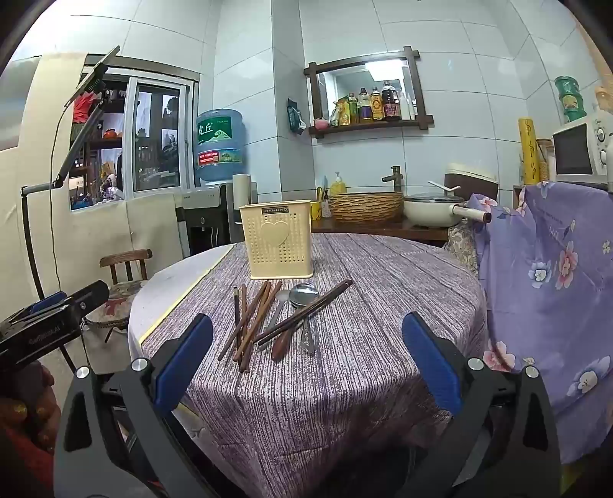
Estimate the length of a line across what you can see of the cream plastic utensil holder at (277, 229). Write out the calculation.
Real size ≈ 13.4 cm
Edges: (245, 243), (311, 238)
Size in pixels = √((311 - 245)² + (243 - 238)²) = 66 px
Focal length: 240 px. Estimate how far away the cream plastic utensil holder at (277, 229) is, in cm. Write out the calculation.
Depth = focal length · real size / size in pixels = 240 · 13.4 / 66 = 48.7 cm
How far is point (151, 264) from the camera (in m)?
1.018
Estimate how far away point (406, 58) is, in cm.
99.6
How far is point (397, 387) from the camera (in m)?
0.194
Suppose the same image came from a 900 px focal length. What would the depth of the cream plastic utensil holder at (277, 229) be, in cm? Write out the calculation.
Depth = focal length · real size / size in pixels = 900 · 13.4 / 66 = 182.7 cm
